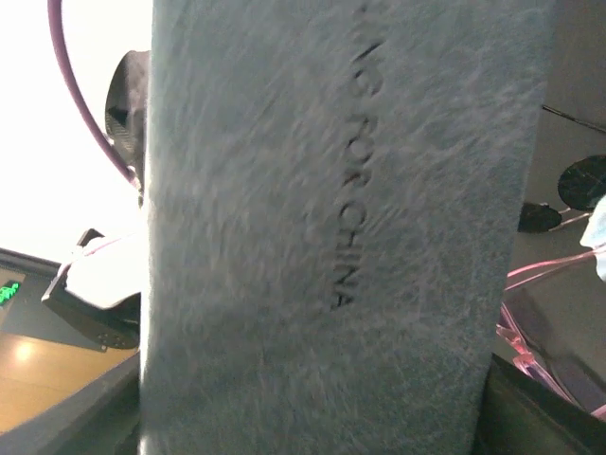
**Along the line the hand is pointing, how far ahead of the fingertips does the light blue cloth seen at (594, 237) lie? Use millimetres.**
190 mm

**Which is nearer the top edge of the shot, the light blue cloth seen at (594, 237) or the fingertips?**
the light blue cloth seen at (594, 237)

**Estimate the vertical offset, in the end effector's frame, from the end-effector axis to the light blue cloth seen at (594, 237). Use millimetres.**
61 mm down

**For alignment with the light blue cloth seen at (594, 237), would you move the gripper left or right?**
right

